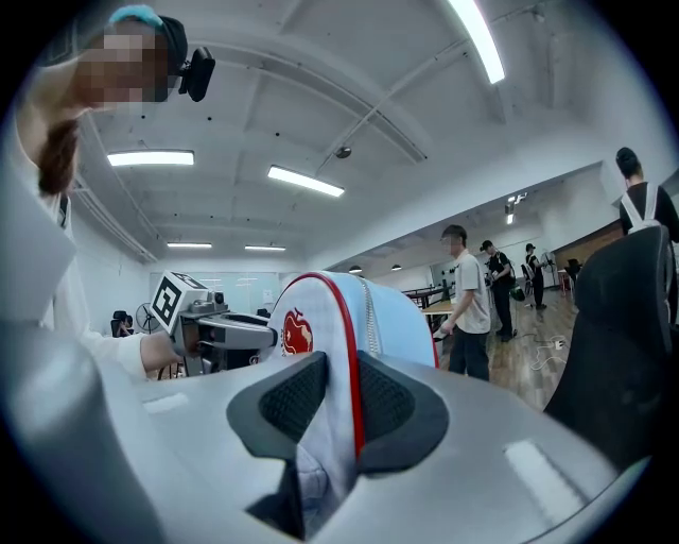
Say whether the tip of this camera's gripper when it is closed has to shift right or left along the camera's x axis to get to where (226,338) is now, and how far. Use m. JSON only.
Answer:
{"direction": "left", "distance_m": 0.138}

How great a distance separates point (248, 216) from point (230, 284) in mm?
2504

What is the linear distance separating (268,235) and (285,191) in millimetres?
2500

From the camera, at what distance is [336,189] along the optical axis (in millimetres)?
2526

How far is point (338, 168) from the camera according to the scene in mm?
3004

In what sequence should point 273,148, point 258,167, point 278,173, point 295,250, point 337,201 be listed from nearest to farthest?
point 278,173
point 273,148
point 258,167
point 337,201
point 295,250

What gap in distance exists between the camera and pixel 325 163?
6.781 feet

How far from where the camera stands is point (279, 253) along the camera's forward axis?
20.297ft

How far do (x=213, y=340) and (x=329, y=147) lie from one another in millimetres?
3269

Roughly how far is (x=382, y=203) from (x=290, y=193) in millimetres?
2262

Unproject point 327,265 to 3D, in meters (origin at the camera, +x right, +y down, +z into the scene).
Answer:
(-0.372, -0.221, 5.346)

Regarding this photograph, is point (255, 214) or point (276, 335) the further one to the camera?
point (255, 214)

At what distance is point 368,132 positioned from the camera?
2163 millimetres

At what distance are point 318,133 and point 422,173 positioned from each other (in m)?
2.04

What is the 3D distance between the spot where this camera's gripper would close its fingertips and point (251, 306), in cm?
611.0

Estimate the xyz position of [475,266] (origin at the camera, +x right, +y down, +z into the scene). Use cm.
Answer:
(107.4, -4.4, 103.0)

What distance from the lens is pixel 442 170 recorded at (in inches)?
90.34

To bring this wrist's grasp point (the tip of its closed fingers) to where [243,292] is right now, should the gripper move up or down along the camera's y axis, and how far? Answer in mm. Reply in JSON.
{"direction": "down", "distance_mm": 696}

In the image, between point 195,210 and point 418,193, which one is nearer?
point 418,193

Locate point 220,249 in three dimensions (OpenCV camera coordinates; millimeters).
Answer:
(-4322, -825, 5074)

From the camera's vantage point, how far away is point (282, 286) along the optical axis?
235.94 inches

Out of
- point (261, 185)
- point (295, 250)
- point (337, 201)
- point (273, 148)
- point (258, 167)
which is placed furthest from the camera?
point (295, 250)

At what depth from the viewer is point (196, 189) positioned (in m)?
2.73

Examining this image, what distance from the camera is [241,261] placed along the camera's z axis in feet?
17.71

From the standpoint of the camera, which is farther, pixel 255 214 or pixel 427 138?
pixel 255 214

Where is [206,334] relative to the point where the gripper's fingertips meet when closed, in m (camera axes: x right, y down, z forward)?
(-0.178, 0.034, 0.072)

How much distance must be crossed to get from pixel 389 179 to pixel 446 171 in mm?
1256
